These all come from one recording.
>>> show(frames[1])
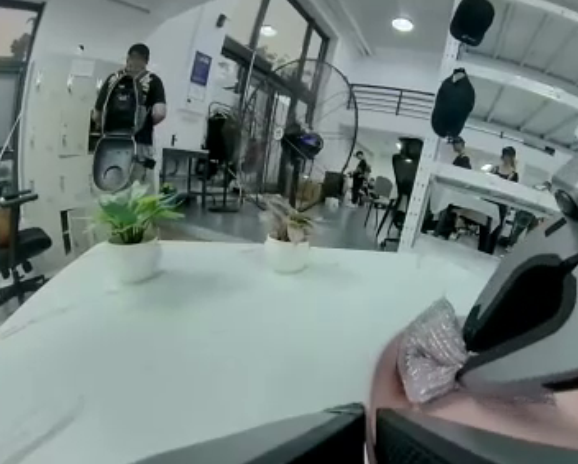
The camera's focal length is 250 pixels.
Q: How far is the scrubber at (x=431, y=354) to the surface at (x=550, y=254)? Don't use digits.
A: ninety-four millimetres
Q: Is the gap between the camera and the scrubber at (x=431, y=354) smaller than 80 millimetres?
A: no
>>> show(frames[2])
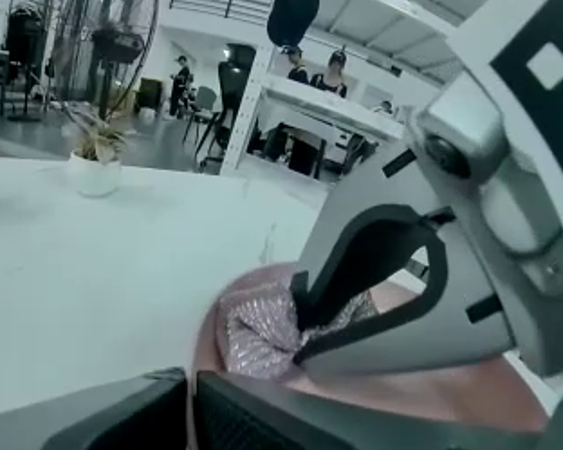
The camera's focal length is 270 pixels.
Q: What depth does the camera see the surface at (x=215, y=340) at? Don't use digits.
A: one hundred thirty-six millimetres
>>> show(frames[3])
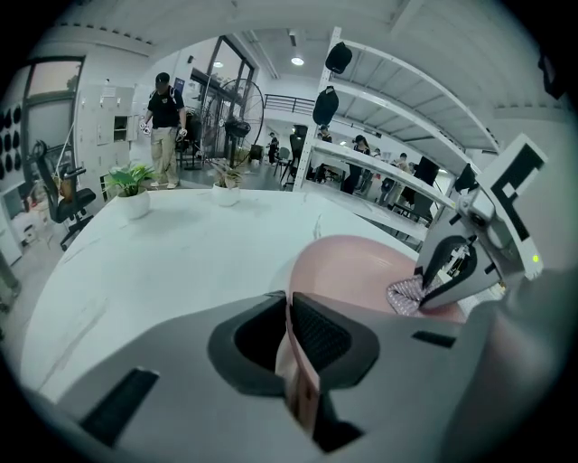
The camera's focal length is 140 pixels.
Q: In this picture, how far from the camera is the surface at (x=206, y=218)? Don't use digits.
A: two hundred twenty-three millimetres
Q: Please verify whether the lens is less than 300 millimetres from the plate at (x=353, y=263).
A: yes
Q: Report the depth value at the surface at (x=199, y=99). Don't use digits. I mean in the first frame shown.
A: three thousand four hundred ninety-nine millimetres
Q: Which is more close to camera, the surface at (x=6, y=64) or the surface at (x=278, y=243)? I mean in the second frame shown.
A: the surface at (x=278, y=243)
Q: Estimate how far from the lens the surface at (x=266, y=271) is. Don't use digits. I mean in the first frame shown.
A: three hundred thirty millimetres
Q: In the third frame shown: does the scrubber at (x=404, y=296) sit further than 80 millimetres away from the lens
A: yes
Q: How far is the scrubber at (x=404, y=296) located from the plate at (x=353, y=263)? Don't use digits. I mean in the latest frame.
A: eighty-seven millimetres
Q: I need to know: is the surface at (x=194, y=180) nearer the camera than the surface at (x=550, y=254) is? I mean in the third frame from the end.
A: no
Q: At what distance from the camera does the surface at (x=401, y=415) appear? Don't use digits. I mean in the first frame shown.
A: seventy-five millimetres
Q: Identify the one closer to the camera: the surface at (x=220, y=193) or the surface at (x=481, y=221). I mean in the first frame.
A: the surface at (x=481, y=221)
